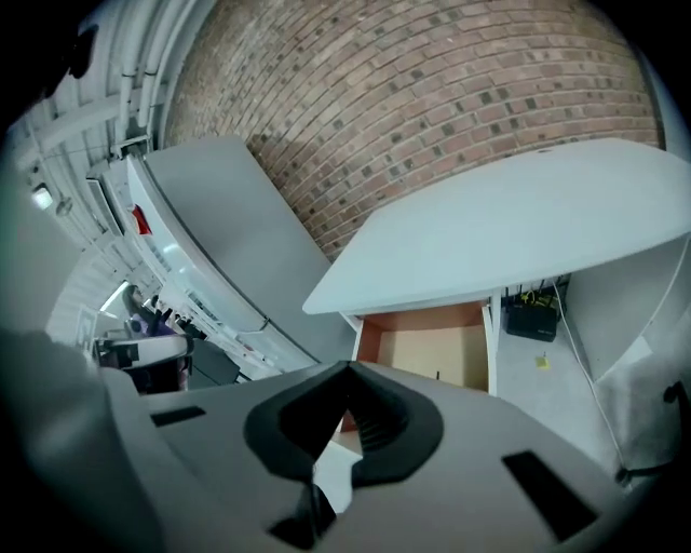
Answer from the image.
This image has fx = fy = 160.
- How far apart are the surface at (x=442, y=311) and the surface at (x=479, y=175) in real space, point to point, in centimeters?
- 46.9 centimeters
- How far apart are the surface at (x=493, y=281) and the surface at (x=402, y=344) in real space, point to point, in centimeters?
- 32.4 centimeters
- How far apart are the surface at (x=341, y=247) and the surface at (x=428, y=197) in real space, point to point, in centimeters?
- 58.3 centimeters
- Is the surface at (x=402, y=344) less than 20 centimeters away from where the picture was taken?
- No
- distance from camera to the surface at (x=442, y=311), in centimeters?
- 30.2 centimeters
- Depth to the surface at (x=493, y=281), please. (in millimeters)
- 141 millimeters
